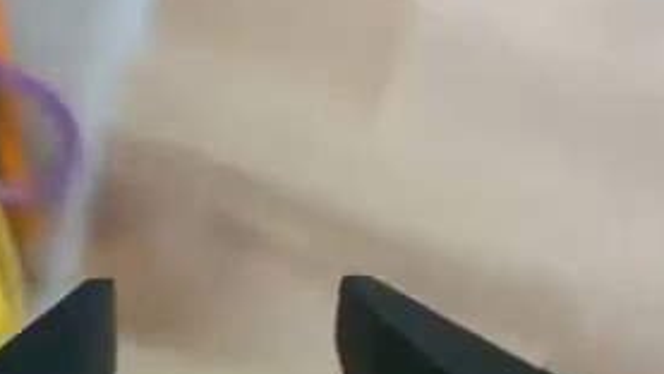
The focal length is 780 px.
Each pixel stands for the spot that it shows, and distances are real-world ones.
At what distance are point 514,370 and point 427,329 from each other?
12mm

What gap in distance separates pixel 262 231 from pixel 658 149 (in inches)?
5.50

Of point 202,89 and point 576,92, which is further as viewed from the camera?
point 576,92

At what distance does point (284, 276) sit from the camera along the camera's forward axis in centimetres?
24.1

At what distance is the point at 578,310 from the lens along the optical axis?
27.5cm

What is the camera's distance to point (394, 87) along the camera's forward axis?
0.257 meters

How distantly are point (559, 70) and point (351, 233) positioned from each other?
3.56 inches

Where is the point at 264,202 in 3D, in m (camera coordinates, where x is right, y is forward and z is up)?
(-0.021, 0.240, -0.005)

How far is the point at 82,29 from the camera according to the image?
223 mm

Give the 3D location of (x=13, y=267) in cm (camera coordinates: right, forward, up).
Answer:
(-8.7, 20.4, -2.2)

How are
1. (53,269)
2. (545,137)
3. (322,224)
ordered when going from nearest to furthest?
(53,269), (322,224), (545,137)

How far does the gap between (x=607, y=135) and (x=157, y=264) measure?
0.513 ft

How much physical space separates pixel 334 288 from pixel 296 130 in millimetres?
50

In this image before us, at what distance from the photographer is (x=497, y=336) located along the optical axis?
0.264 metres

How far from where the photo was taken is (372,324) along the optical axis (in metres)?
0.096

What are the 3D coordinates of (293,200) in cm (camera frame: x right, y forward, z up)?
(-1.3, 24.3, -0.4)

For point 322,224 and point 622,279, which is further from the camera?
point 622,279

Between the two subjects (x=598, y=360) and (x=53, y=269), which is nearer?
(x=53, y=269)

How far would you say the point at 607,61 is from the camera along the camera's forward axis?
0.283m

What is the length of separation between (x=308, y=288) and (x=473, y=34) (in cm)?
9.9

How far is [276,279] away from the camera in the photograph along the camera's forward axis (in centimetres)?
24.0

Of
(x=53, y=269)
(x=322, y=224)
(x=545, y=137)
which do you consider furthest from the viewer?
(x=545, y=137)

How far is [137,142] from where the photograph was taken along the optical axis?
22.7cm
